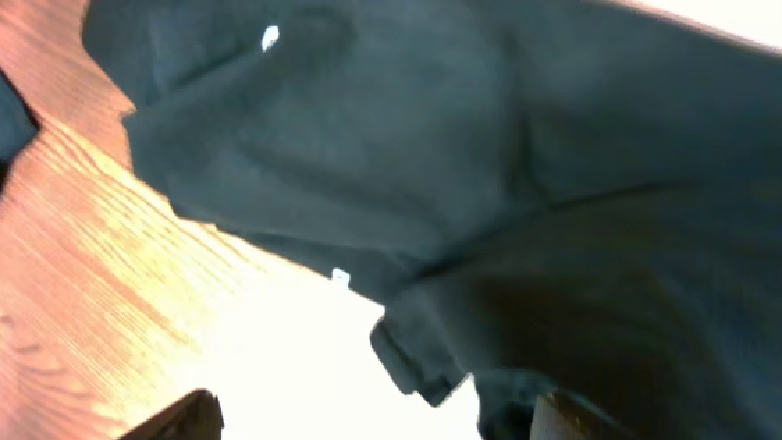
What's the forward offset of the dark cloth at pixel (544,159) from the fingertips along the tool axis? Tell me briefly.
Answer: About 10.9 cm along the axis.
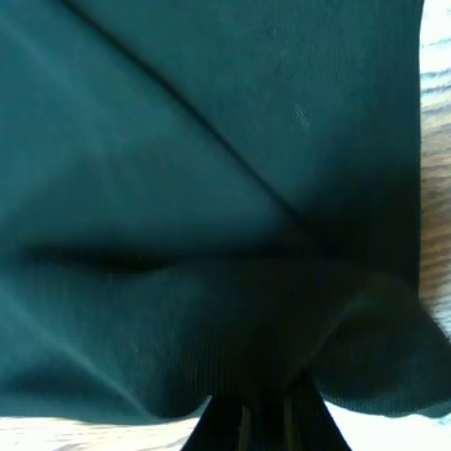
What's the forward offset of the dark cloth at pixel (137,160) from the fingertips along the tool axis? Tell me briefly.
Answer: About 9.0 cm along the axis.
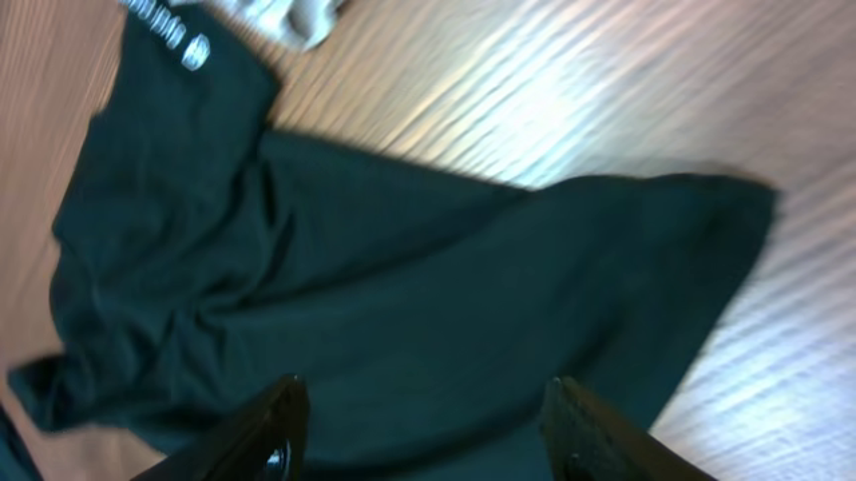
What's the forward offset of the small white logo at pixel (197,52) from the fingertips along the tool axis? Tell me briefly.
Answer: About 28.1 cm along the axis.
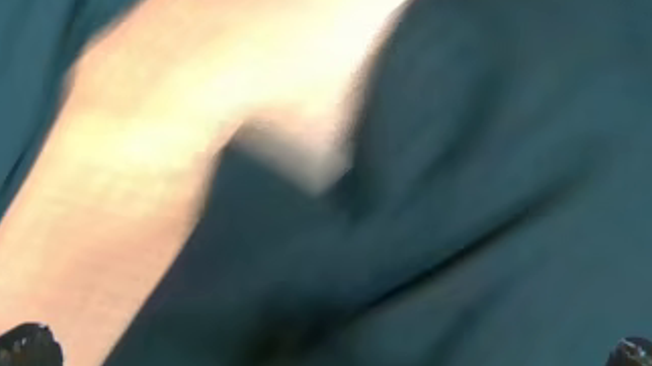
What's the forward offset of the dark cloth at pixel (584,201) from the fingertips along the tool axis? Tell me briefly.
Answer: About 18.8 cm along the axis.
